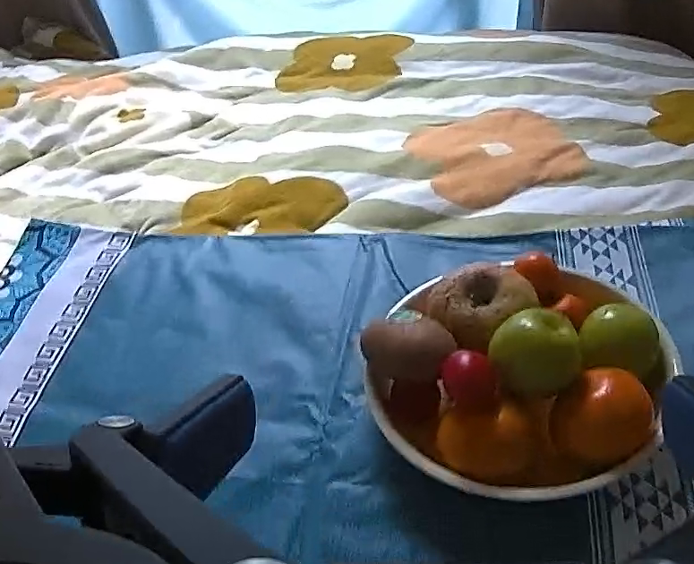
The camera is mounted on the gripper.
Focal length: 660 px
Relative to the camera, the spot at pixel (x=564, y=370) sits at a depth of 0.356 m.
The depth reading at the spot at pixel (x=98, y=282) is 0.578 m.
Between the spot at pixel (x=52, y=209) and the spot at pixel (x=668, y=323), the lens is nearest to the spot at pixel (x=668, y=323).
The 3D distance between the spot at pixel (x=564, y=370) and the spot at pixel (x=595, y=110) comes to 0.882 m.
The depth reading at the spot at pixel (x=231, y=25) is 1.761 m.
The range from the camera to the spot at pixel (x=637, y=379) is 0.359 m.
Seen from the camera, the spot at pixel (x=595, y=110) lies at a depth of 1.099 m.
